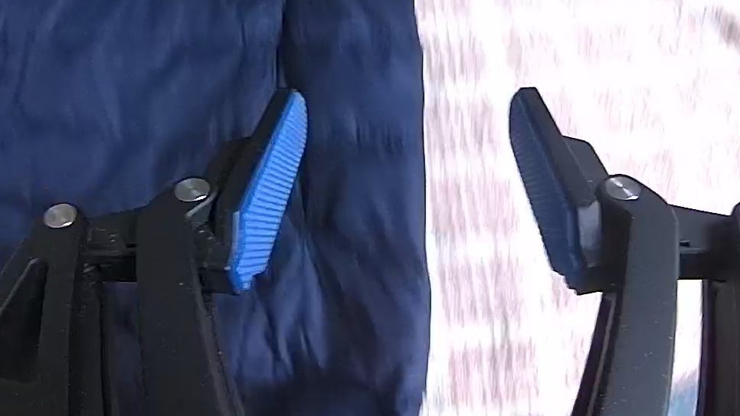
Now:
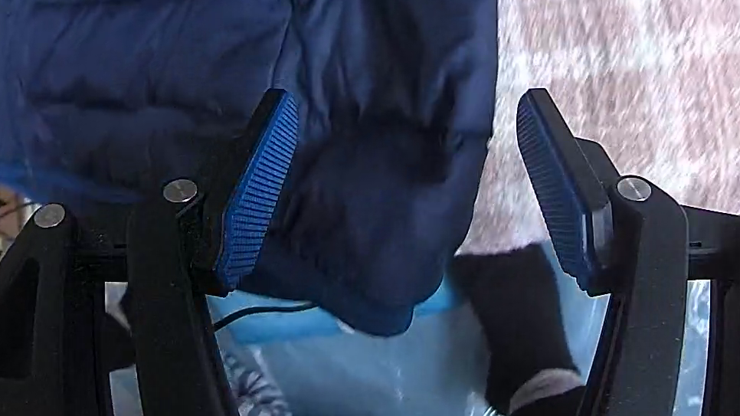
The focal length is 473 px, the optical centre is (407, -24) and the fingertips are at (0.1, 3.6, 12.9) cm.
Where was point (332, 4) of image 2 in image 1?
[294, 283]
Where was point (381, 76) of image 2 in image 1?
[338, 348]
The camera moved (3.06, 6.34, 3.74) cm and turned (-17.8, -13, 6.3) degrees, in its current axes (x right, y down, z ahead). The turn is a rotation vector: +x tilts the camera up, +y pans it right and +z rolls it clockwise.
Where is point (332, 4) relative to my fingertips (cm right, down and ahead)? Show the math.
Same point in image 1: (294, 283)
Lens distortion: too large to triangulate
Depth by eye ≈ 15.8 cm
Right of the camera = (x - centre x) × depth / focal length = (332 - 407) × 15.8 / 473 = -2.5 cm
Down from the camera = (y - centre y) × depth / focal length = (4 - (-24)) × 15.8 / 473 = 0.9 cm
Offset = (right, down, depth) - fingertips = (-2.5, 0.9, 15.8) - (0.1, 3.6, 12.9) = (-2.6, -2.7, 2.9) cm
Between the fingers? no
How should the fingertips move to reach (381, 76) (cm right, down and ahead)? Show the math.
Same point in image 1: (338, 348)
Lens distortion: too large to triangulate
Depth by eye ≈ 14.0 cm
Right of the camera = (x - centre x) × depth / focal length = (381 - 407) × 14.0 / 473 = -0.8 cm
Down from the camera = (y - centre y) × depth / focal length = (76 - (-24)) × 14.0 / 473 = 3.0 cm
Offset = (right, down, depth) - fingertips = (-0.8, 3.0, 14.0) - (0.1, 3.6, 12.9) = (-0.9, -0.6, 1.1) cm
Between the fingers? maybe
